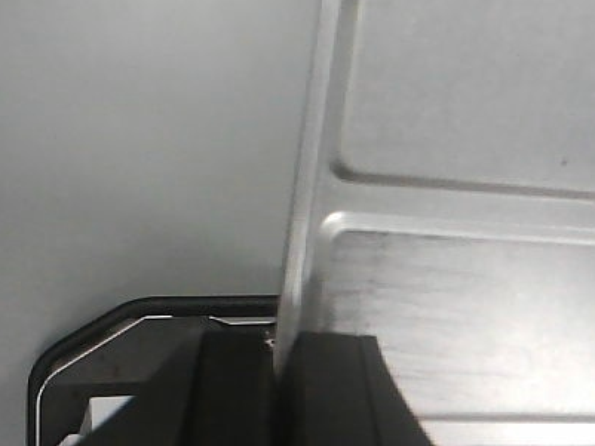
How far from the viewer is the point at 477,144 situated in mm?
154

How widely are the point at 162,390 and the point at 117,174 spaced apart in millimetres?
852

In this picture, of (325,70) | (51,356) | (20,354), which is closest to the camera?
(325,70)

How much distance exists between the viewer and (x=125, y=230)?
3.147ft

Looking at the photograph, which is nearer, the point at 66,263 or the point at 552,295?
the point at 552,295

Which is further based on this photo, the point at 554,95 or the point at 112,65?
the point at 112,65

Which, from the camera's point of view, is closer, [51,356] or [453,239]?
[453,239]

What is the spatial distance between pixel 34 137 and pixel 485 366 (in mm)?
844

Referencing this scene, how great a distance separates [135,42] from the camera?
3.233 feet

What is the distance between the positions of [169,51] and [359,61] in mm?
888

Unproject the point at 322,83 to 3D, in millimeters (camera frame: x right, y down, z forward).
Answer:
(5, -27, 142)

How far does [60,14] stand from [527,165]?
35.99 inches

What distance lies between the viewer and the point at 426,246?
15.5 cm

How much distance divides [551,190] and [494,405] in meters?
0.051

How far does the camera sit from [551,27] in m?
0.152

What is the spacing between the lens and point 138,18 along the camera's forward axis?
0.984 m

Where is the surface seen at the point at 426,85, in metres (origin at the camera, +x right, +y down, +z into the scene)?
(0.026, -0.027, 0.147)

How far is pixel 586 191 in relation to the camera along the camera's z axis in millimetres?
163

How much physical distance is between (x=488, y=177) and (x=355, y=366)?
0.065 metres

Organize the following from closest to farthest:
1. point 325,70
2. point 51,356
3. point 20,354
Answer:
1. point 325,70
2. point 51,356
3. point 20,354

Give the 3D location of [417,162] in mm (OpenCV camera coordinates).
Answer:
(25, -12, 152)

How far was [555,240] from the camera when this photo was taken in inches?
6.39

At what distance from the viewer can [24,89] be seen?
0.952m
